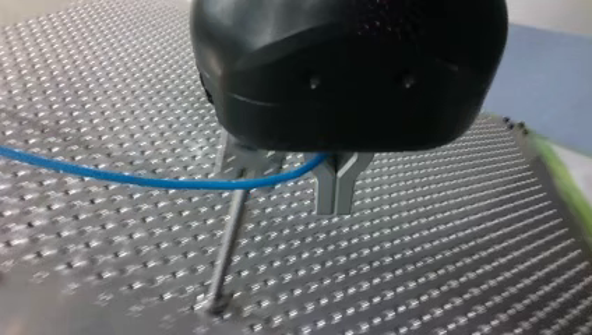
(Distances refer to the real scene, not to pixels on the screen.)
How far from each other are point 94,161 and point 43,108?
0.092 meters

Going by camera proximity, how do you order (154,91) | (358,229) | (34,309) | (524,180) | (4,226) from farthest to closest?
(524,180) → (154,91) → (358,229) → (4,226) → (34,309)

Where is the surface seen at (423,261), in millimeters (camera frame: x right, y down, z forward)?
(111, 76, 379)

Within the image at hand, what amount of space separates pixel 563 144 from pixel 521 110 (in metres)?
0.102

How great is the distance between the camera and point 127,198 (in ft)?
1.085

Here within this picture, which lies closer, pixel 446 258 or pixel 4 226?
pixel 4 226

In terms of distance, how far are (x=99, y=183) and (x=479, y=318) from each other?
31.9cm

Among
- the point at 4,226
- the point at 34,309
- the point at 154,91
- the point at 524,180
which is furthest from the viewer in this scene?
the point at 524,180

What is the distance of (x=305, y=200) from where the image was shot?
402mm

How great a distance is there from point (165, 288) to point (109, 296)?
3.3cm

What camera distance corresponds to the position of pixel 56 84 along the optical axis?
435mm

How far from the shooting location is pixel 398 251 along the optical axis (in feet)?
1.244

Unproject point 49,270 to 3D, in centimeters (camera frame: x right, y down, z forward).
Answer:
(-15.2, 5.7, 25.9)

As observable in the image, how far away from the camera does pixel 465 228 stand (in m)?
0.449

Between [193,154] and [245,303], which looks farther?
[193,154]

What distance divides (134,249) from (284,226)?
12.1cm

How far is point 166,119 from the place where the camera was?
0.447 metres

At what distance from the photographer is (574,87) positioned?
86.0 cm

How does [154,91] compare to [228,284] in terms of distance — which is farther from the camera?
[154,91]

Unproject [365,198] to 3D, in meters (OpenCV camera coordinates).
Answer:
(0.068, 0.023, 0.437)

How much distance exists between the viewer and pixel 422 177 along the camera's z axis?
0.516m

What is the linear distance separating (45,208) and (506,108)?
33.64 inches

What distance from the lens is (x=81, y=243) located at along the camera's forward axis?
282 millimetres
